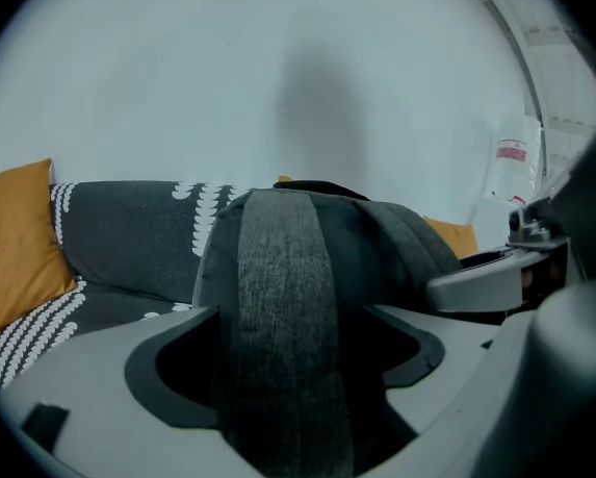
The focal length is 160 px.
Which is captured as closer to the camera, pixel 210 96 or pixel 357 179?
pixel 210 96

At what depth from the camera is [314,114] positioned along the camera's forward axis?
0.321 m

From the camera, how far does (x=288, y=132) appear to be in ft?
1.091

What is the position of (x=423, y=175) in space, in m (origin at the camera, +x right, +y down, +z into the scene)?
(0.453, -0.222, 0.450)

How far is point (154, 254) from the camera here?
0.310 m

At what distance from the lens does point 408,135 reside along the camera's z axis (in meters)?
0.379

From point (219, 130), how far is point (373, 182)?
0.442 meters

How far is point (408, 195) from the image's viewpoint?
0.472m

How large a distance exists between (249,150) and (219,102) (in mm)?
139

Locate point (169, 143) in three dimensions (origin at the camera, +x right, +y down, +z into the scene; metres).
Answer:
(-0.319, -0.232, 0.281)

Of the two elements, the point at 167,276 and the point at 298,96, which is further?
the point at 167,276

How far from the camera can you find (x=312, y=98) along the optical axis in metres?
0.302

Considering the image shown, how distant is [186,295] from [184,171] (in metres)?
0.325

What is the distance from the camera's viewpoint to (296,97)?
296 millimetres

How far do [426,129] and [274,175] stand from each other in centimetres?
54.7

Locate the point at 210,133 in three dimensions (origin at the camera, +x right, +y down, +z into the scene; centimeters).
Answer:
(-20.8, -24.7, 29.8)

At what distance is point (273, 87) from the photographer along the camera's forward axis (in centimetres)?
27.6

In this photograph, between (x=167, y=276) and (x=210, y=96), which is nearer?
(x=210, y=96)

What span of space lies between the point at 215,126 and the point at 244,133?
73mm

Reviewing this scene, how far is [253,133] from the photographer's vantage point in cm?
31.9

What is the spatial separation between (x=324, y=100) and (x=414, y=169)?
1.218ft
